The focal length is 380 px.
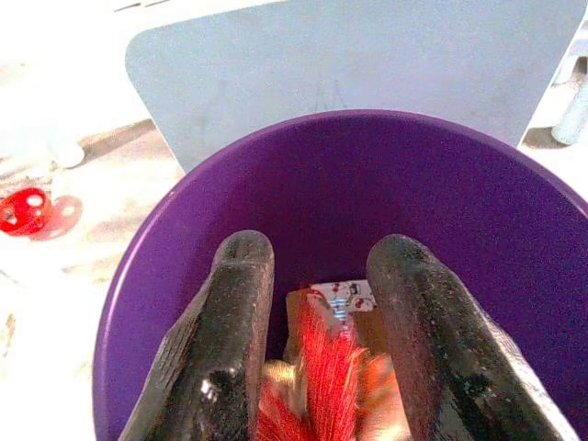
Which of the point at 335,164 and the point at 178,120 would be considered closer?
the point at 335,164

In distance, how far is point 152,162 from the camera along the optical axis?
1053 millimetres

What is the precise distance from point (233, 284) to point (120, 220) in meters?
1.000

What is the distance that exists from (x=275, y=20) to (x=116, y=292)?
0.774ft

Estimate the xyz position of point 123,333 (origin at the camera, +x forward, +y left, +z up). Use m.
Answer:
(0.206, 0.096, -0.063)

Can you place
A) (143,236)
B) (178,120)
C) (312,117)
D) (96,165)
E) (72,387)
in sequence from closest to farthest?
(143,236) → (312,117) → (178,120) → (72,387) → (96,165)

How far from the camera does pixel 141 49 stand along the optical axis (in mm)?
317

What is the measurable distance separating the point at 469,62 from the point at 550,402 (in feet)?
1.108

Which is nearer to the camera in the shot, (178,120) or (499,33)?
(499,33)

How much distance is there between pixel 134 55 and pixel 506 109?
351mm

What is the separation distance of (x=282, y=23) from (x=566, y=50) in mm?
248

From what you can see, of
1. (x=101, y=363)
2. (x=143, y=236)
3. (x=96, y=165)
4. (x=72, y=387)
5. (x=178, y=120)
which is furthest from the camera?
(x=96, y=165)

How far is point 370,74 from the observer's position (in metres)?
0.336

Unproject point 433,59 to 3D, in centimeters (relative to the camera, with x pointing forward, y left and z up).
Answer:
(32.5, -11.9, 14.0)

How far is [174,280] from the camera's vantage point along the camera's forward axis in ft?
0.839

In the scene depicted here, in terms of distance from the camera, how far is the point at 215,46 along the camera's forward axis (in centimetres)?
31.6

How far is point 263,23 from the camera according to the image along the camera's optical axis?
0.302 meters

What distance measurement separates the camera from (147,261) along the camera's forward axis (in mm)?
233

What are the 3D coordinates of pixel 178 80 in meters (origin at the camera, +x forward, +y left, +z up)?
(0.339, 0.107, 0.126)

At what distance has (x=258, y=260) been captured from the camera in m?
0.085

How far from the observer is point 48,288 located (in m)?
0.954

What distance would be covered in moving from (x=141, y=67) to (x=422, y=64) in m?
0.248

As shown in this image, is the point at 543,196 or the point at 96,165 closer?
the point at 543,196
